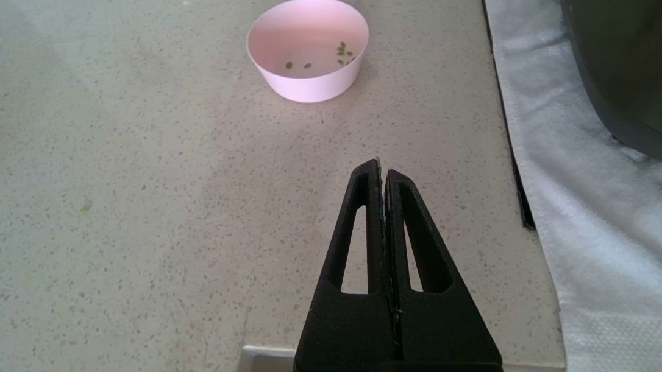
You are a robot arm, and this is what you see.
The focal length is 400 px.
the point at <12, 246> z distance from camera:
35cm
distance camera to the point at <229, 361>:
29cm
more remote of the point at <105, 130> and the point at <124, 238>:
the point at <105, 130>
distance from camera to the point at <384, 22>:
48cm
